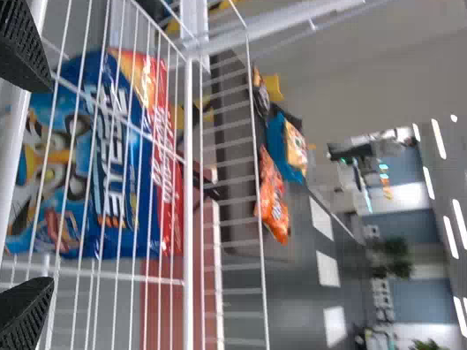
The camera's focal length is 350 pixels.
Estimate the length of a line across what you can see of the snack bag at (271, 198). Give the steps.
Real size ≈ 37.3 cm
Edges: (263, 146), (279, 242)
Apparent size = √((279 − 263)² + (242 − 146)²) = 97 px
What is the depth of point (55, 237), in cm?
40.4
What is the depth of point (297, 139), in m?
1.481
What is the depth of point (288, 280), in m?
3.951
